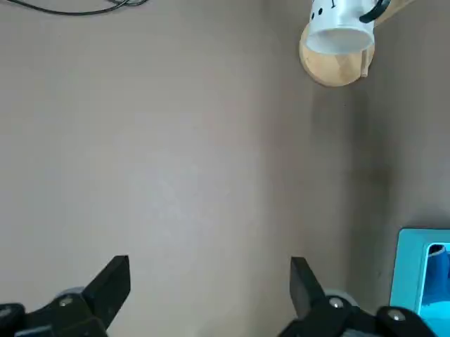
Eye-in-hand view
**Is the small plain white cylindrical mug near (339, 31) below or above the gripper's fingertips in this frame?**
In the frame, the small plain white cylindrical mug near (339, 31) is above the gripper's fingertips.

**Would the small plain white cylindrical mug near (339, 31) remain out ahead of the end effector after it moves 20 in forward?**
no

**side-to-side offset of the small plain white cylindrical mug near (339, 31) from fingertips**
With respect to the gripper tips, the lateral displacement of the small plain white cylindrical mug near (339, 31) is 6.3 in to the right.

